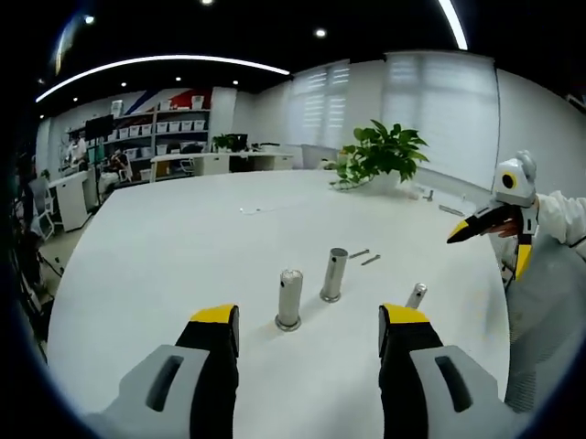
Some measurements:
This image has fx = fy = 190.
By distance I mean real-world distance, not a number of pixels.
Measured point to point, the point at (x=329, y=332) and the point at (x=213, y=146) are 3.74 m apart.
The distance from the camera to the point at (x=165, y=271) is 0.22 m.
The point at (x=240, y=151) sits 3.55 m from the camera.
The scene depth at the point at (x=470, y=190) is 1.67 m.
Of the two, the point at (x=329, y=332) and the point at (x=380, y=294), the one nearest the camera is the point at (x=329, y=332).
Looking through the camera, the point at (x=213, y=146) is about 3.12 m away.
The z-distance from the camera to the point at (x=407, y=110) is 2.07 m.
